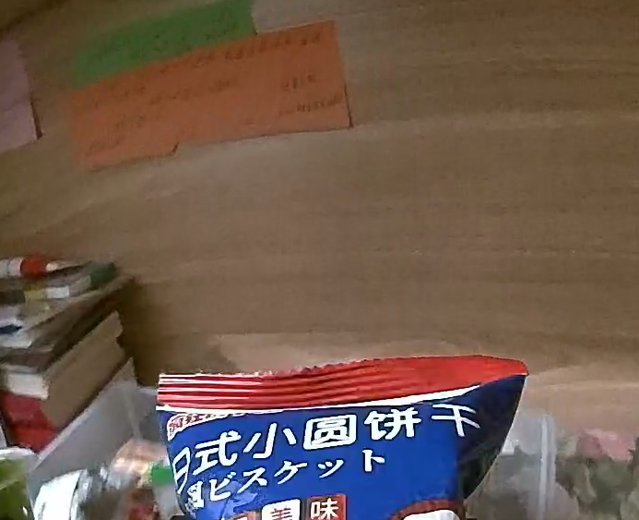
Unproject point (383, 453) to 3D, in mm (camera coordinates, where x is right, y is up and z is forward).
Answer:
(11, -34, 97)

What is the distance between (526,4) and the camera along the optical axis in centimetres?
26.6

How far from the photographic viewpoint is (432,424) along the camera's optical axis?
0.339 ft

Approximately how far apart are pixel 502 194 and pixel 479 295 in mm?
63

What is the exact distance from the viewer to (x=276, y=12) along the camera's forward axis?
0.311 meters

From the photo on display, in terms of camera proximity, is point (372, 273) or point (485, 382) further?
point (372, 273)

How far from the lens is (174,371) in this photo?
0.428 meters

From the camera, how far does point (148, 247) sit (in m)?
0.397

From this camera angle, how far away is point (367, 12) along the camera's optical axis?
29.6 centimetres

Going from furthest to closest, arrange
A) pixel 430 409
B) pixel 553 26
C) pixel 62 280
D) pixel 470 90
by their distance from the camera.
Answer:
pixel 62 280 > pixel 470 90 > pixel 553 26 > pixel 430 409

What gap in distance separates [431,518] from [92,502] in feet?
0.625

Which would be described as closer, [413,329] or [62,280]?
[413,329]

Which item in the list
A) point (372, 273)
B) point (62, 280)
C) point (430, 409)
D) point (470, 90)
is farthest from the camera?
point (62, 280)

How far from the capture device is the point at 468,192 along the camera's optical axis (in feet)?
1.028

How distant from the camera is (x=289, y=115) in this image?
0.332 meters

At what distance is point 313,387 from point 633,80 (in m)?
0.251

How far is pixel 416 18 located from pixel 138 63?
176 mm

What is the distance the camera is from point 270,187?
1.153 ft

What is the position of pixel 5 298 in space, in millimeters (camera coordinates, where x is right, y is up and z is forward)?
(-237, -18, 389)

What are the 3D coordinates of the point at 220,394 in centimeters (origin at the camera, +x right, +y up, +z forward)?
(-2.3, -3.0, 12.7)

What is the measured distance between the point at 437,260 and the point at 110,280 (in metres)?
0.234

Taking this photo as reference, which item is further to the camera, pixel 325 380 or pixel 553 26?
pixel 553 26

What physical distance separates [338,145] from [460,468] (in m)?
0.255
